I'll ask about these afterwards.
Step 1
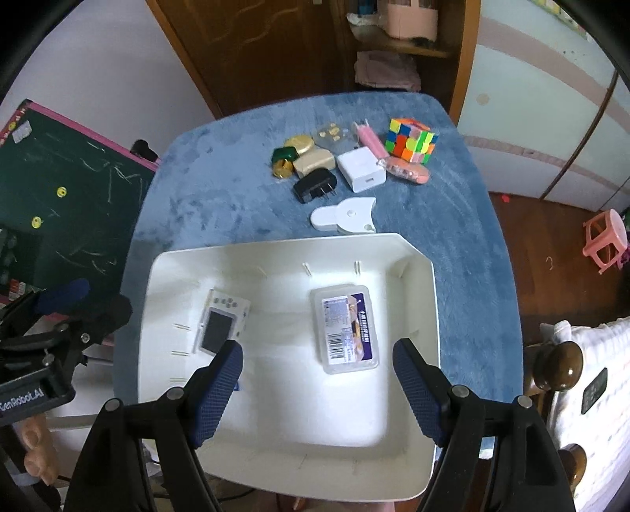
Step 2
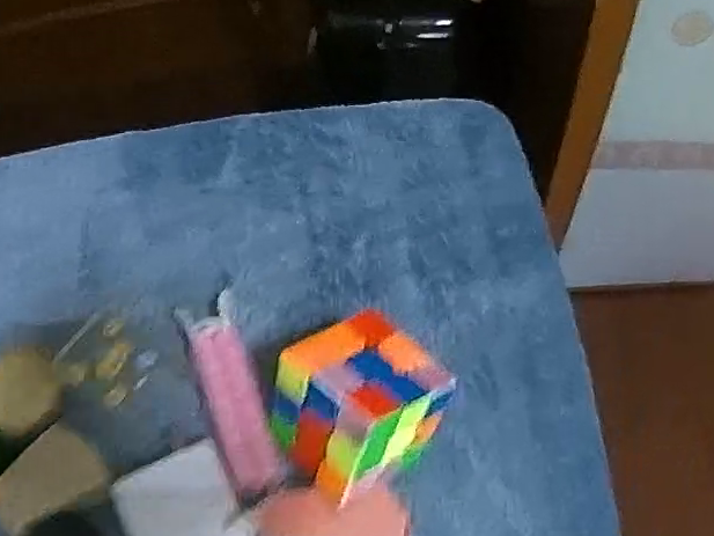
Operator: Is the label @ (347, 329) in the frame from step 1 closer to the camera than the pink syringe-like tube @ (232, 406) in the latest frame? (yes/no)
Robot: yes
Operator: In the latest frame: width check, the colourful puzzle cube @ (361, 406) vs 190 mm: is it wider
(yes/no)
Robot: no
